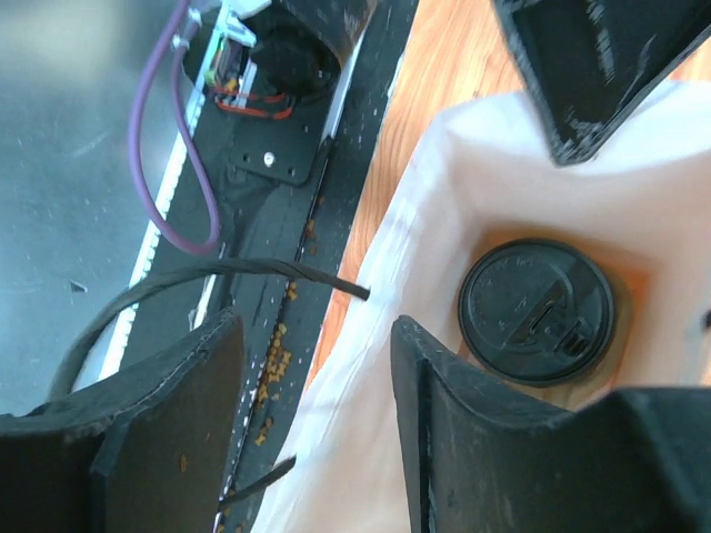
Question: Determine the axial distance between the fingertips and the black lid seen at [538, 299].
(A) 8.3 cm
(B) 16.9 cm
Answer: (A)

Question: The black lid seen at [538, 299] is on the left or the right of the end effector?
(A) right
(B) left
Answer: (A)

